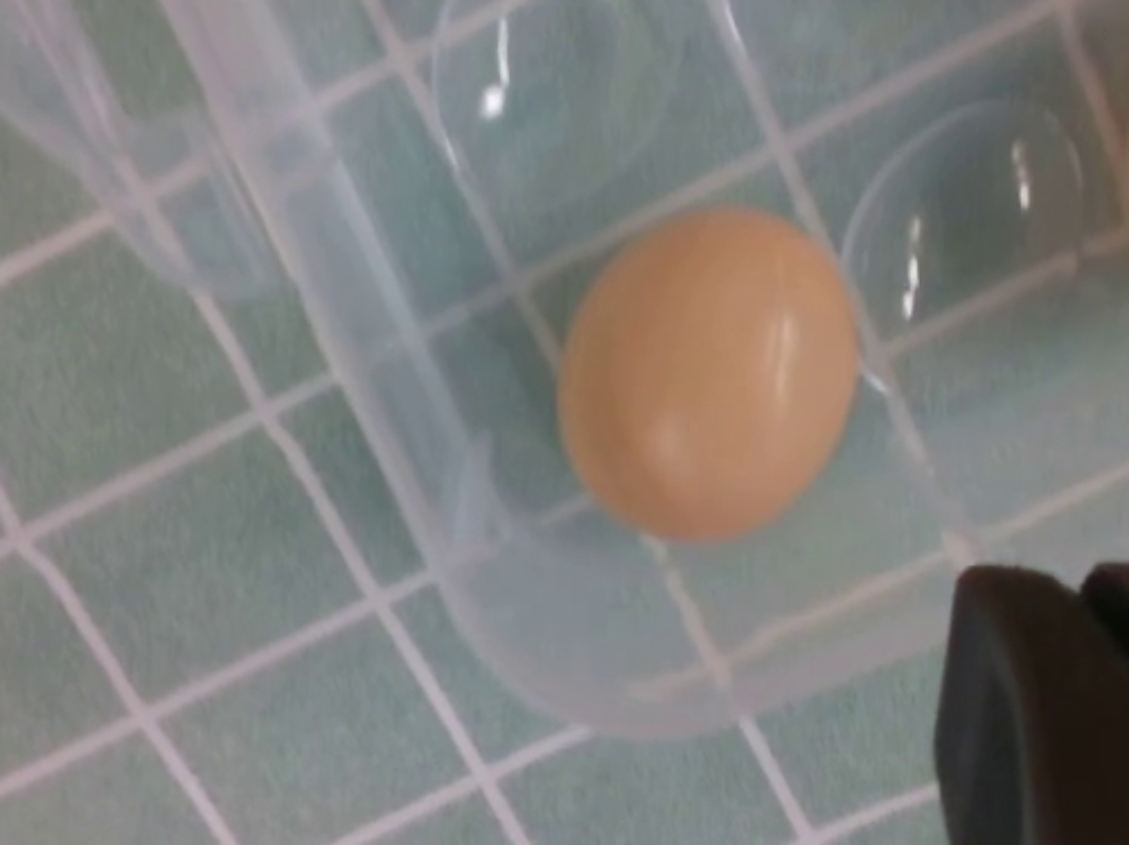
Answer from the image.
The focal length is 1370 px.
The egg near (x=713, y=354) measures 4.8 cm across.
